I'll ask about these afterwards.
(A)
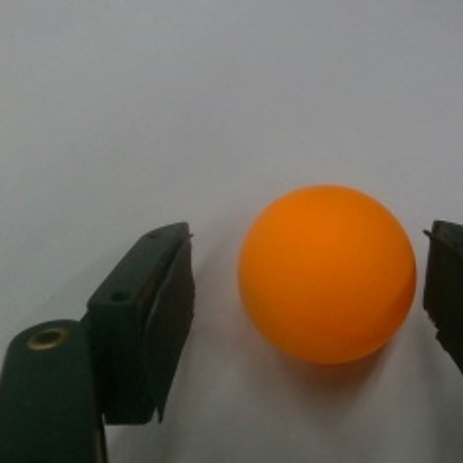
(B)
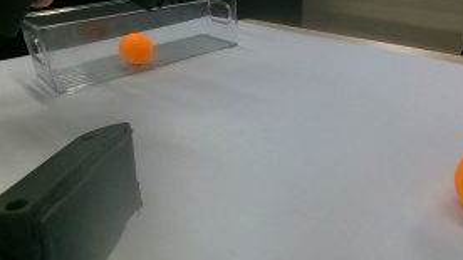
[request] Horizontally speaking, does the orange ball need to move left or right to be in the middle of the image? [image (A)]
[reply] left
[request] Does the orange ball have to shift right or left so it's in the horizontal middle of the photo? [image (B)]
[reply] right
